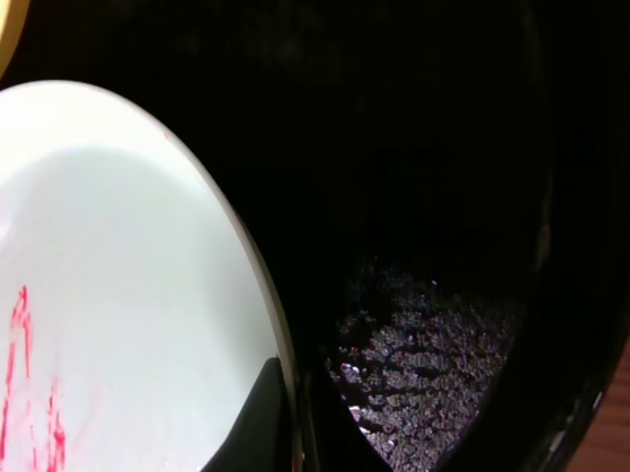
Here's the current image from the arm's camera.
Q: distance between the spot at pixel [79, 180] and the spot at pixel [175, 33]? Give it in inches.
I'd say 2.2 inches.
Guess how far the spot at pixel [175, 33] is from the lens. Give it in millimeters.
That's 135 millimeters.
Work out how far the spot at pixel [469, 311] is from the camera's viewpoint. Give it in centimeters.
I'd estimate 13.1 centimeters.
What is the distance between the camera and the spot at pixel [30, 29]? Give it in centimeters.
I'd estimate 14.2 centimeters.
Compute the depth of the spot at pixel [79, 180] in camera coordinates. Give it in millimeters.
It's 130 millimeters away.
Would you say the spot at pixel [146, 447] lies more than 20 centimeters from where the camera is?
No.
